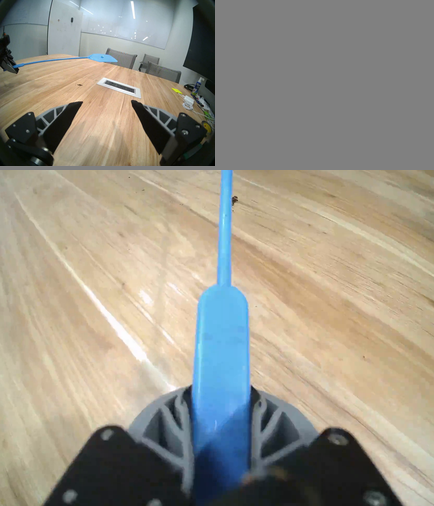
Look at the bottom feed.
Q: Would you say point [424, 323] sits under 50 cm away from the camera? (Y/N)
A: Y
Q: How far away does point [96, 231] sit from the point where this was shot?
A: around 29.9 cm
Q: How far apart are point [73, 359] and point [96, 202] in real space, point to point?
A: around 25.0 cm
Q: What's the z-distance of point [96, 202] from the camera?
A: around 33.5 cm
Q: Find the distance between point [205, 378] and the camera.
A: around 10.9 cm
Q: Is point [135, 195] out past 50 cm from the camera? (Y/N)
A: N
